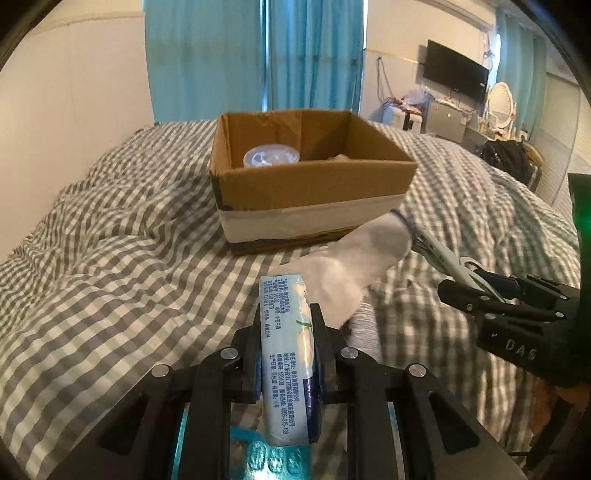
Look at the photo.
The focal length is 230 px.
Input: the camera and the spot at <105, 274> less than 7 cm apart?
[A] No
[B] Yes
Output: [A]
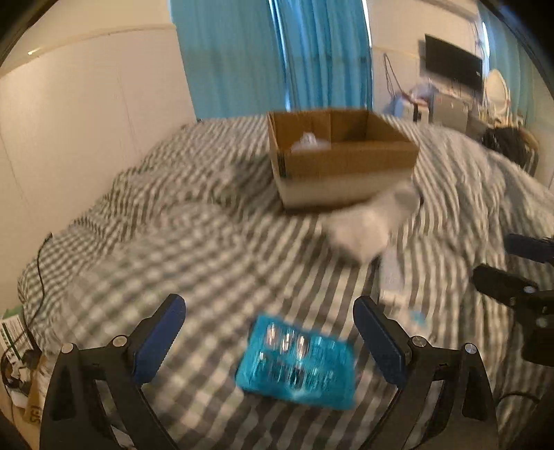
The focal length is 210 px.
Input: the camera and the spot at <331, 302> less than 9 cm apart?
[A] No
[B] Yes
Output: [A]
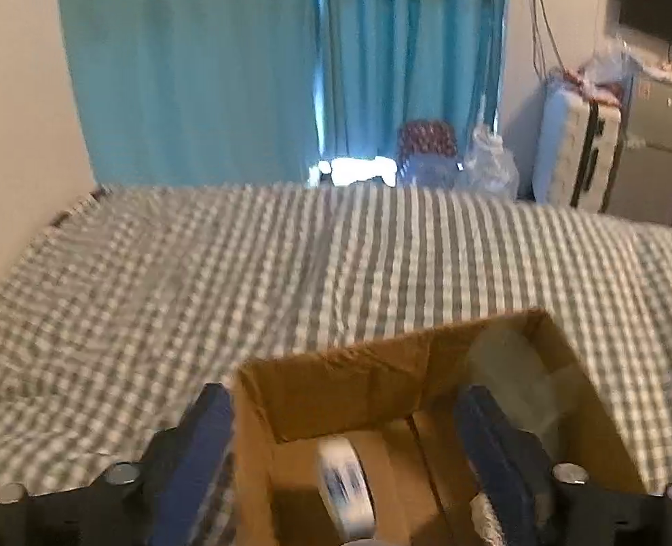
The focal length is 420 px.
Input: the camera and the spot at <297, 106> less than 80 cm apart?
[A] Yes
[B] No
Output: [B]
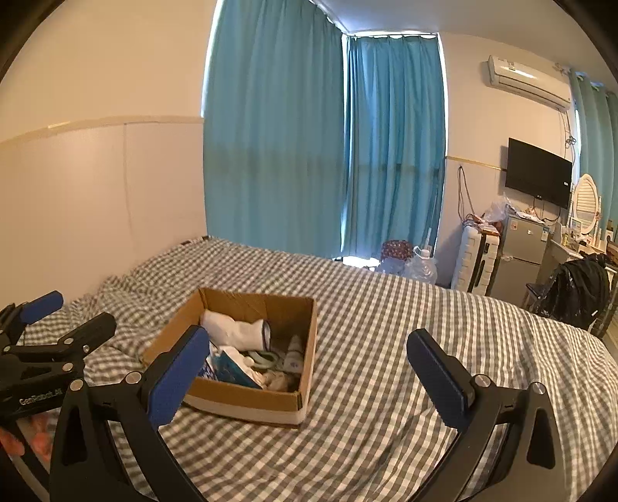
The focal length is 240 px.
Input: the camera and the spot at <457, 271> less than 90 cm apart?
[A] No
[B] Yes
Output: [A]
